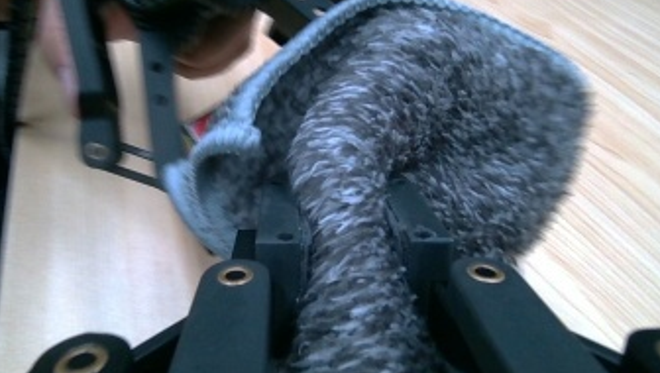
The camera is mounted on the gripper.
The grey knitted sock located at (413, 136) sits 97 mm from the camera.
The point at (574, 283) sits 218 mm from the camera.
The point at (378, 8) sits 99 mm from the camera.
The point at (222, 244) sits 102 mm from the camera.
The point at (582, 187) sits 261 mm from the camera.
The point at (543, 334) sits 59 mm from the camera.
